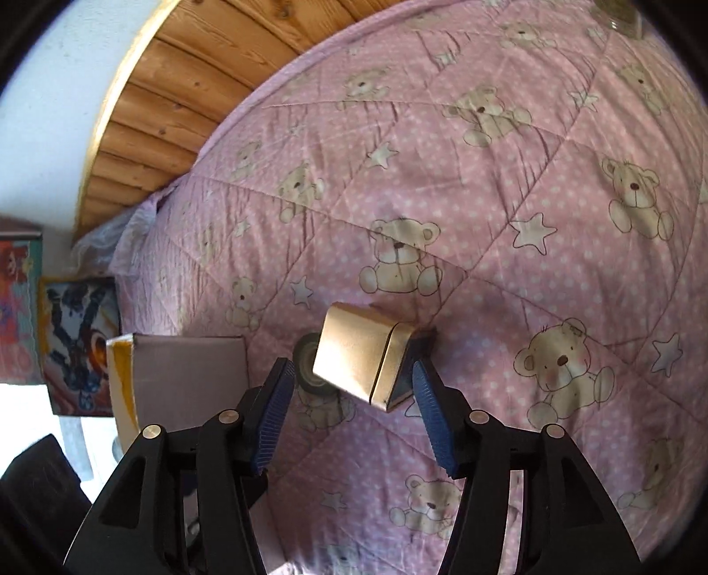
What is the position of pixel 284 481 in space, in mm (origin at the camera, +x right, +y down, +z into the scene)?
(-65, 186, 217)

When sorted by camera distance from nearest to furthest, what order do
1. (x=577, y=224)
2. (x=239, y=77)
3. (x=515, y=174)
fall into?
(x=577, y=224), (x=515, y=174), (x=239, y=77)

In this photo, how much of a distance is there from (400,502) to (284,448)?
118mm

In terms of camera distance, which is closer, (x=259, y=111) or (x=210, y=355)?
(x=210, y=355)

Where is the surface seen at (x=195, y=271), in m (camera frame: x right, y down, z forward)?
(-0.223, -0.031, 0.346)

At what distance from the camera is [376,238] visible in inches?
7.47

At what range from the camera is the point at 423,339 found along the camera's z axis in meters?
0.140

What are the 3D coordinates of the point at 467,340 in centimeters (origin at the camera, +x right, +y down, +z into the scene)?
(6.8, 2.7, 14.7)

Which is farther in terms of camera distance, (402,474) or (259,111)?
(259,111)

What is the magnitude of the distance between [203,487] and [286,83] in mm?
413

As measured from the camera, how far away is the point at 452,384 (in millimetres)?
149

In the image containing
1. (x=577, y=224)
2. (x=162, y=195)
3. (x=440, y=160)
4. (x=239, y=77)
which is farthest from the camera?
(x=162, y=195)

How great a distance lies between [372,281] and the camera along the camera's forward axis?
18.8cm

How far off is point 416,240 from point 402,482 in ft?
0.553

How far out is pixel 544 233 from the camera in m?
0.126

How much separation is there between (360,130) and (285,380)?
8.26 inches

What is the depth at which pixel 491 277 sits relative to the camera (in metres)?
0.144

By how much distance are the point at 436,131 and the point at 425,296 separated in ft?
0.404

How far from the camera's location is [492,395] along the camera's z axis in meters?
0.135

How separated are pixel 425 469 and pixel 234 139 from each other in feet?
1.488

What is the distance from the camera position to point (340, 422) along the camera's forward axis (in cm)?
19.0

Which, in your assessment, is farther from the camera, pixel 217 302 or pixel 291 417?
pixel 217 302

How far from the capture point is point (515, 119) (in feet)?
0.447
